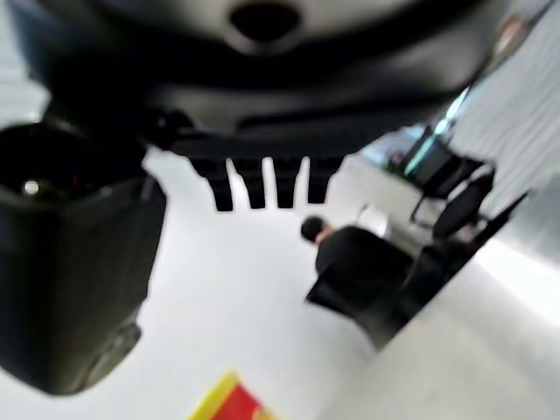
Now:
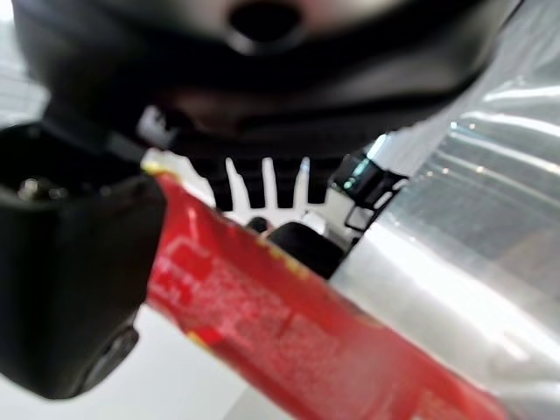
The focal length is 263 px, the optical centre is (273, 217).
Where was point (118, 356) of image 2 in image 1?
on the gripper
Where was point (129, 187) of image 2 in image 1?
on the gripper
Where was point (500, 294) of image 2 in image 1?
out of view
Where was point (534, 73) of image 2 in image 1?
out of view
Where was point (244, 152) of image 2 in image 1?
on the gripper
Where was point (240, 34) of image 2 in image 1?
on the gripper
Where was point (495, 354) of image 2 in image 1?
out of view
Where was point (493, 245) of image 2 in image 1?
out of view
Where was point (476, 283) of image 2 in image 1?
out of view
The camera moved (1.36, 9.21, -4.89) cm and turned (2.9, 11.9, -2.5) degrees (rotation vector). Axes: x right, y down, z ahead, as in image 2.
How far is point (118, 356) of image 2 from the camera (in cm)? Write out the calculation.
Match in image 1: it moves with the camera, so can't triangulate
Estimated depth ≈ 8.5 cm
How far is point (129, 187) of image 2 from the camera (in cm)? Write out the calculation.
Match in image 1: it moves with the camera, so can't triangulate
Estimated depth ≈ 5.9 cm
